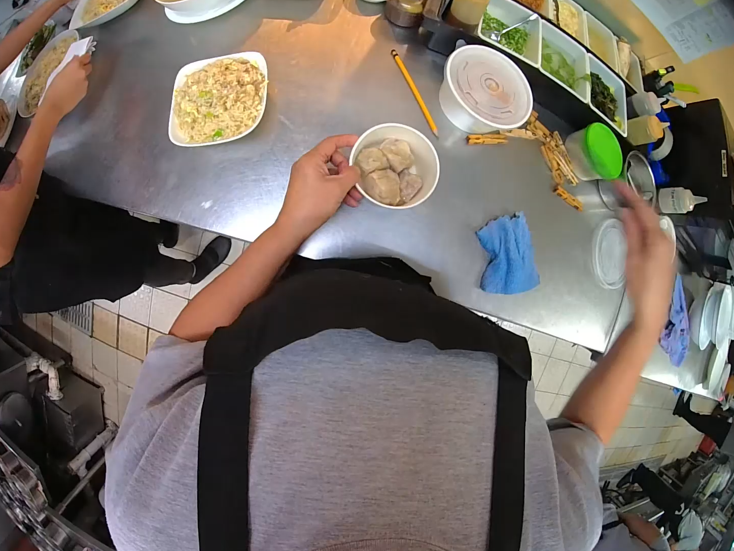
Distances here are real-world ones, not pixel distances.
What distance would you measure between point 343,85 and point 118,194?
408 mm

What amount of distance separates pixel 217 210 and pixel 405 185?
270mm

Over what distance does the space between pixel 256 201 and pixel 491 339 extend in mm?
354

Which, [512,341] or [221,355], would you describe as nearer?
[221,355]

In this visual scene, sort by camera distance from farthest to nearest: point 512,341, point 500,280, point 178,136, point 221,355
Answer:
point 500,280, point 178,136, point 512,341, point 221,355

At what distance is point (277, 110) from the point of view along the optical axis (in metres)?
0.406

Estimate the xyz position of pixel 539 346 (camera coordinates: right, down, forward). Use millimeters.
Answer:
(915, 361, 1434)

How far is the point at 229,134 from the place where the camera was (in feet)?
1.195

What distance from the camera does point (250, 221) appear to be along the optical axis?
1.378 feet

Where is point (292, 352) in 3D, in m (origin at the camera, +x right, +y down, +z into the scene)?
(-0.048, 0.050, 0.194)

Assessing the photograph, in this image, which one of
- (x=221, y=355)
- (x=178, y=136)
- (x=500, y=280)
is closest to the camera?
(x=221, y=355)

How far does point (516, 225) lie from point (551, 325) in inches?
7.91

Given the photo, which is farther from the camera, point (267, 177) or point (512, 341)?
point (267, 177)

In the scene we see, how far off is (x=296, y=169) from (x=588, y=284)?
56.1 centimetres

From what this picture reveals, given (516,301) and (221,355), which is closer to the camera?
(221,355)

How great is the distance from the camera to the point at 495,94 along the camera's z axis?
36.2 centimetres

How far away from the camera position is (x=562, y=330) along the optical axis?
49.7 centimetres

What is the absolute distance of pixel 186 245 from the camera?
120.8 centimetres

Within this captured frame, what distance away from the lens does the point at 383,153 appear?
1.253 ft

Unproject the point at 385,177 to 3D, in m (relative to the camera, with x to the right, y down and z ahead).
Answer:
(0.024, -0.124, 0.380)

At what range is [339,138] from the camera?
0.335m

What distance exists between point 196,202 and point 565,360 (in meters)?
1.840

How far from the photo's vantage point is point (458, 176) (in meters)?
0.444
